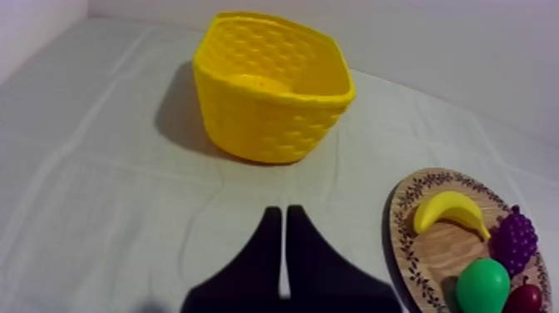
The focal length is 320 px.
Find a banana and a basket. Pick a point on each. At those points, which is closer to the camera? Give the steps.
Banana: at (451, 206), depth ≈ 39.0 cm
Basket: at (254, 68), depth ≈ 52.6 cm
Compare the depths: 39.0 < 52.6
Closer: banana
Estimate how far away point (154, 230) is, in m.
0.300
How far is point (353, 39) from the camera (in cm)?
65.9
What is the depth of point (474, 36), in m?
0.617
